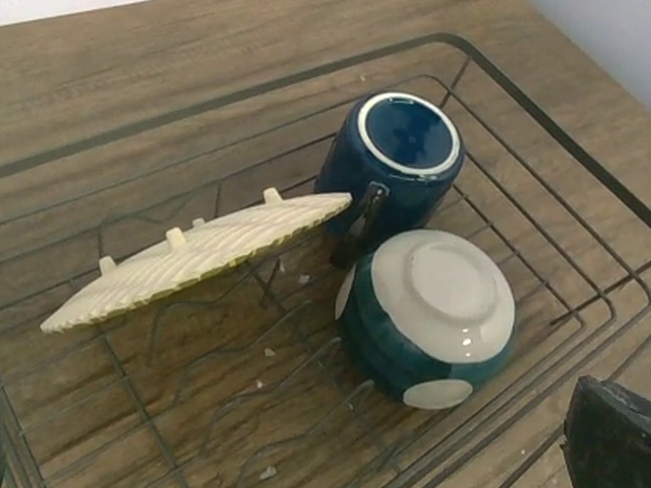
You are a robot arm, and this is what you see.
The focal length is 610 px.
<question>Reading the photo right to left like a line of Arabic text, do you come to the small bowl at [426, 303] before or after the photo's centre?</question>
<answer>Before.</answer>
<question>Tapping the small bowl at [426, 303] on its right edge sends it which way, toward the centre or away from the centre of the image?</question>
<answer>Toward the centre.</answer>
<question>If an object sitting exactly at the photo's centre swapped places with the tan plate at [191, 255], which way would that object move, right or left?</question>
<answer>Left.</answer>
